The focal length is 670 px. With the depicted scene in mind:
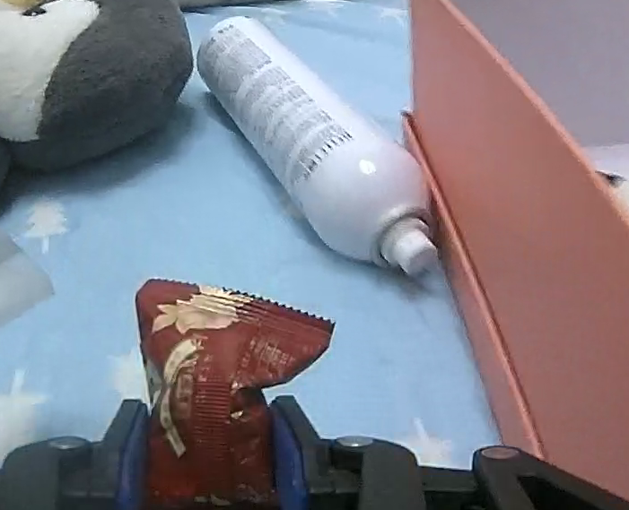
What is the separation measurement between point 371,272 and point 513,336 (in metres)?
0.102

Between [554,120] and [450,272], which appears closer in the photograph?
[554,120]

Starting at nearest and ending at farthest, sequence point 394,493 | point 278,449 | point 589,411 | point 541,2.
1. point 394,493
2. point 278,449
3. point 589,411
4. point 541,2

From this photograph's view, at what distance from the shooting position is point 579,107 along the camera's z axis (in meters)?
0.369

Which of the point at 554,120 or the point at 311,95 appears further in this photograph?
the point at 311,95

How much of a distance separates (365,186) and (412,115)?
9.1 centimetres

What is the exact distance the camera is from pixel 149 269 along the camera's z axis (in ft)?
1.065

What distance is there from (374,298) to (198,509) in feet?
0.606

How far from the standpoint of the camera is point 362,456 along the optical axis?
9.8cm

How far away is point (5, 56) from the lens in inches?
12.88

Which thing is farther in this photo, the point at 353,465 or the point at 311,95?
the point at 311,95

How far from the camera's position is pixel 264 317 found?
148 mm

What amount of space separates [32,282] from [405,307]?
0.161 metres

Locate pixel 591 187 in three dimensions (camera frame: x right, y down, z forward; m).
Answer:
(0.070, -0.016, 0.156)

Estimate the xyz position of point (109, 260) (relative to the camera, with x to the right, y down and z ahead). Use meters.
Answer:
(-0.105, 0.003, 0.330)

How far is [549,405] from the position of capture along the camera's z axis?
191 millimetres

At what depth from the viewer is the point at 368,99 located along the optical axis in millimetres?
433

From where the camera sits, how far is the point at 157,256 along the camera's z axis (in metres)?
0.331

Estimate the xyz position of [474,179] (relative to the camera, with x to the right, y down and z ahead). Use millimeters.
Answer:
(63, -29, 256)

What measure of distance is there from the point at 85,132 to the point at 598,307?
0.290 m

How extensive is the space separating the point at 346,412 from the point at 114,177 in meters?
0.212

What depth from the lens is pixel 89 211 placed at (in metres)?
0.358

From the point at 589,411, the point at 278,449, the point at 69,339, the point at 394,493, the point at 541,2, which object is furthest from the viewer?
the point at 541,2
